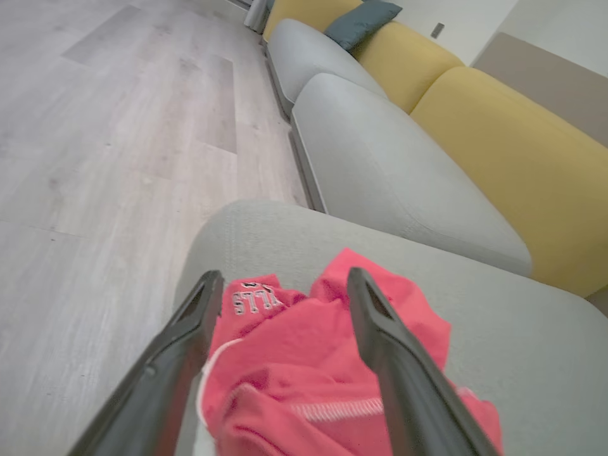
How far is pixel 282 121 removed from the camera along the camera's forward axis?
1.800 m

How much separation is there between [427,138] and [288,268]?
1.212 meters

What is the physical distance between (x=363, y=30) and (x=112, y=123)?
199.2cm

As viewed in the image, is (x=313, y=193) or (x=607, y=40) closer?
(x=313, y=193)

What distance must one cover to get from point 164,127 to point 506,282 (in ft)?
3.942

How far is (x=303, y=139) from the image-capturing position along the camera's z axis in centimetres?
141.1

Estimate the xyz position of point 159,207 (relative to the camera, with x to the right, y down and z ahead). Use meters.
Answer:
(-0.414, -0.058, 0.882)

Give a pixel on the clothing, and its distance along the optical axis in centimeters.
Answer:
(289,354), 23.3 centimeters

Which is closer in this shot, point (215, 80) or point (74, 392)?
point (74, 392)

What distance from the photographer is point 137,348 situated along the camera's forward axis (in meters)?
0.589

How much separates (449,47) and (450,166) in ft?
4.756

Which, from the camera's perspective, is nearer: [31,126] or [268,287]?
[268,287]

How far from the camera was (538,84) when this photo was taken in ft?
5.054

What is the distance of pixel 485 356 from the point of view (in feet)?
1.488

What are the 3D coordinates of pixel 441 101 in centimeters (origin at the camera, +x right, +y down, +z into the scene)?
(67.6, -62.3, 160.4)

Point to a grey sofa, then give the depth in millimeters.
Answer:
(384,158), 957 millimeters

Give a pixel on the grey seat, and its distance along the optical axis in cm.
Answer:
[510, 316], 57.6 cm

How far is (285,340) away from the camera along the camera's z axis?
240 mm

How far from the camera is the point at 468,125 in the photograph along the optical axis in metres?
1.423

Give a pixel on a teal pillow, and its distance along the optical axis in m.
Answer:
[365, 19], 2.331 m

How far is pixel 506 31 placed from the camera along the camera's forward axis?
1925 millimetres
